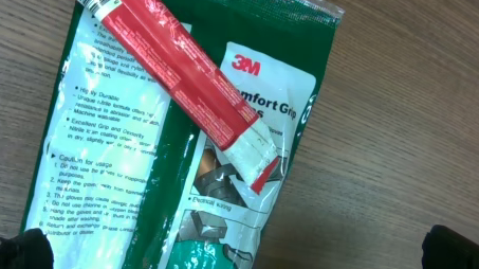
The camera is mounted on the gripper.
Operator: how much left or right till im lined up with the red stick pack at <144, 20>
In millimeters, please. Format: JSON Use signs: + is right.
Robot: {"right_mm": -45}
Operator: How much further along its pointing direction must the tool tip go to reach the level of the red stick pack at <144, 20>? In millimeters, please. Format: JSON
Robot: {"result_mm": 90}
